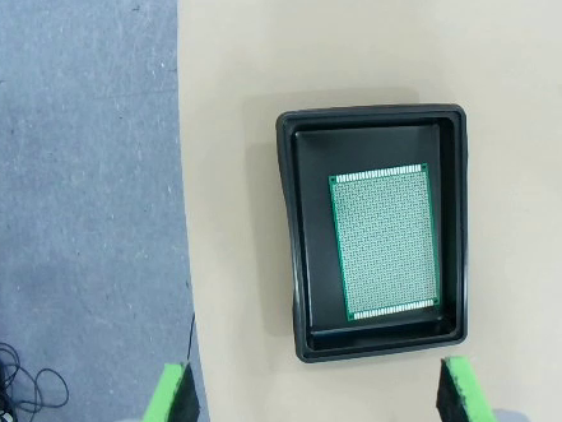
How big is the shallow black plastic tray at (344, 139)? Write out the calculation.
True size ~ 18.6 cm
Opposite edges: (369, 107), (385, 351)
Size in pixels = sqrt((385 - 369)**2 + (351 - 107)**2) = 245 px
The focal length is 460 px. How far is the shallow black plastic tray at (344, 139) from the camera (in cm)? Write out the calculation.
Depth = focal length * true size / size in pixels = 460 * 18.6 / 245 = 34.9 cm
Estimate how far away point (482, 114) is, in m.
0.355
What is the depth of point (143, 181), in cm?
117.7
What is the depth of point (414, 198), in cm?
35.7
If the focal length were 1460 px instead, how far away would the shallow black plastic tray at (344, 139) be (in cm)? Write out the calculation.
Depth = focal length * true size / size in pixels = 1460 * 18.6 / 245 = 110.8 cm
